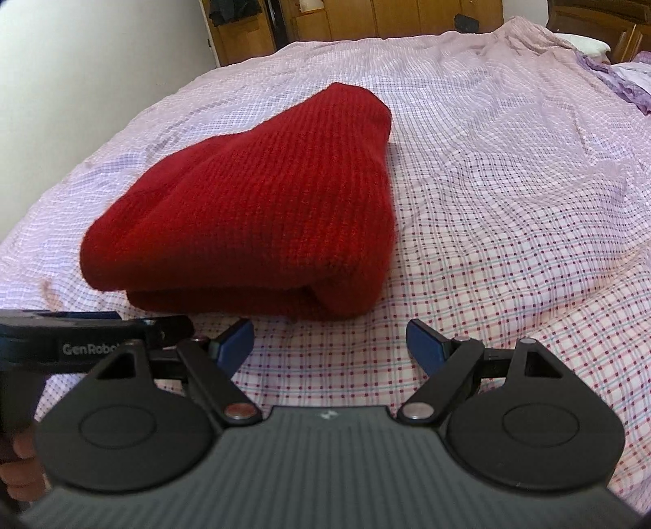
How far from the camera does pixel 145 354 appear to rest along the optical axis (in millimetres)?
74

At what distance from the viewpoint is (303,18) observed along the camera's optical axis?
2.27 meters

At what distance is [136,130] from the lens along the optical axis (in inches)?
30.23

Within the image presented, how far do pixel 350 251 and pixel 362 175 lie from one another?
48mm

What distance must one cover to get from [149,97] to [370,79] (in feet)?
8.13

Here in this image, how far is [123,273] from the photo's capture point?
0.479ft

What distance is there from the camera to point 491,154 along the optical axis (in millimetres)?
271

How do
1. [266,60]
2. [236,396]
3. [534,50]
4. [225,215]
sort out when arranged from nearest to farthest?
1. [236,396]
2. [225,215]
3. [534,50]
4. [266,60]

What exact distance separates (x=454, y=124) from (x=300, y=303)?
0.31 m

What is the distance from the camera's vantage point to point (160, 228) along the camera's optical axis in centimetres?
14.3

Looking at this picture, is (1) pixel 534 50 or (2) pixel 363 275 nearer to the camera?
(2) pixel 363 275

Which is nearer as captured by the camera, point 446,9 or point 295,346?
point 295,346

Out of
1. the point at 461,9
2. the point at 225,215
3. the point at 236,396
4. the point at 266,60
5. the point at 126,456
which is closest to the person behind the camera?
the point at 126,456

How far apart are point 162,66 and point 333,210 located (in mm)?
3069

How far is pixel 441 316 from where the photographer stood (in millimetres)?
160

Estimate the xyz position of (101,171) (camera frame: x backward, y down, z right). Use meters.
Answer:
(-0.568, -0.203, -0.550)

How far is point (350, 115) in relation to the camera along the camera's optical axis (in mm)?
225

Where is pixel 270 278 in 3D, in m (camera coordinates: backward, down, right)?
(-0.138, 0.010, -0.027)

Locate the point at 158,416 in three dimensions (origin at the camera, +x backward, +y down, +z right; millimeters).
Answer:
(-50, 34, -35)

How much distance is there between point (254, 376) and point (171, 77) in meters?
3.14

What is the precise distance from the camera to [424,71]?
1.714ft

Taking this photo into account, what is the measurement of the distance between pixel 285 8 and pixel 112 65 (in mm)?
1762

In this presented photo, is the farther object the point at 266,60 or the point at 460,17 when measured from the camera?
the point at 460,17
